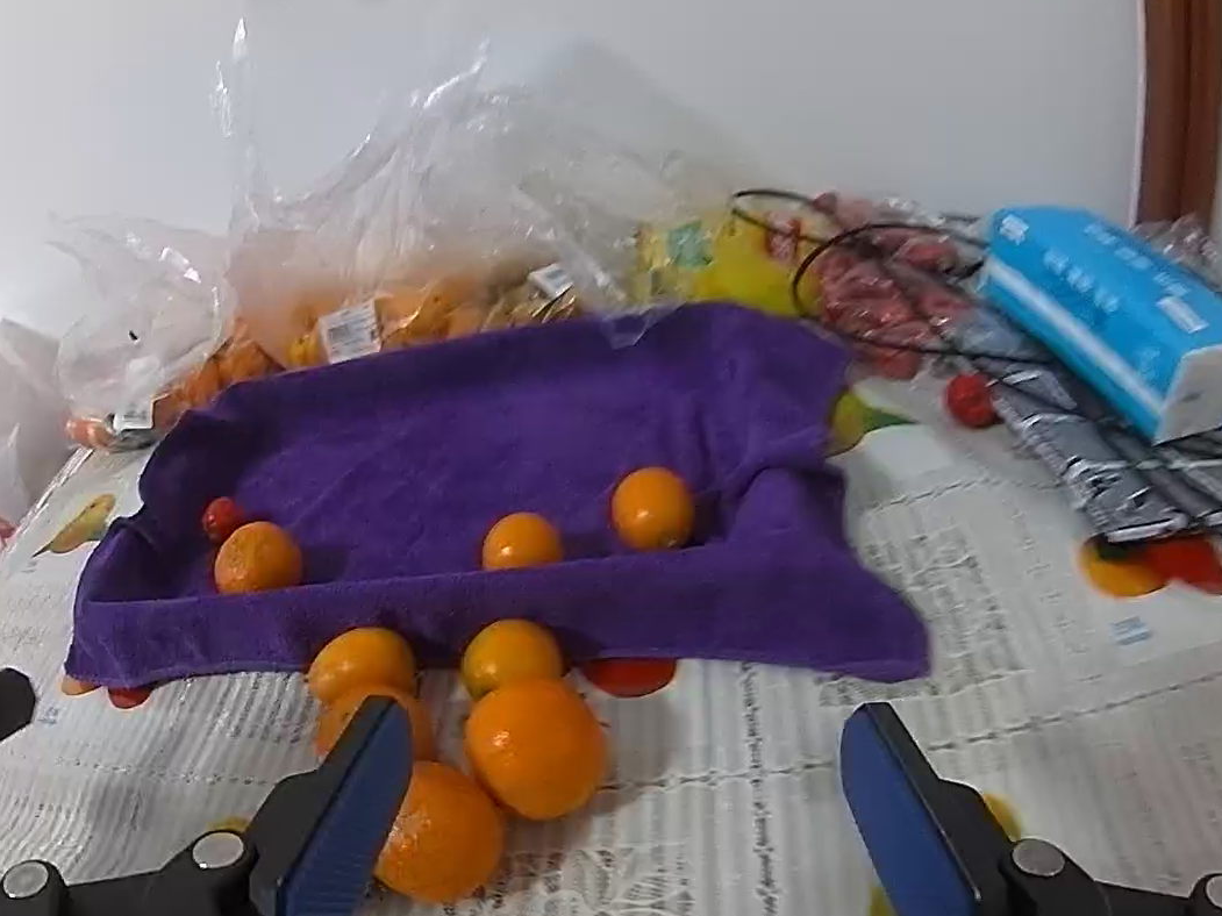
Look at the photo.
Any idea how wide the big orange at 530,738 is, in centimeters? 3.8 cm
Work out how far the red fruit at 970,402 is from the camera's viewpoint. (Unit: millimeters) 322 mm
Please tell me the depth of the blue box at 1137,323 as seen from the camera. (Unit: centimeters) 26.3 cm
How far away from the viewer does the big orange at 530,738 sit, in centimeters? 19.6 cm
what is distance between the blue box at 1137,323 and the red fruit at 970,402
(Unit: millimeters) 97 mm
